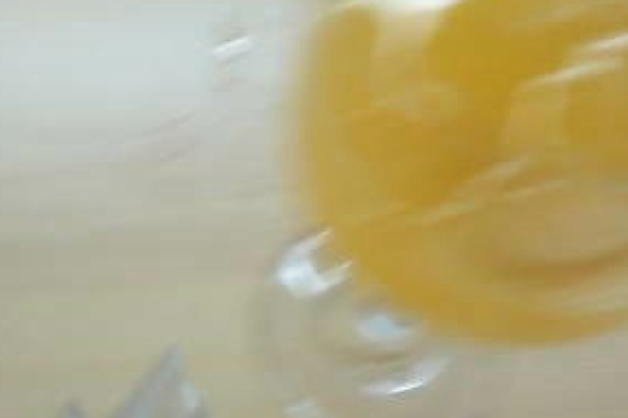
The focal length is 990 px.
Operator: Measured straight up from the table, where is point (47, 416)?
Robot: It's 0.0 centimeters up.
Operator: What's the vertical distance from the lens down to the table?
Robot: It's 30.9 centimeters up.
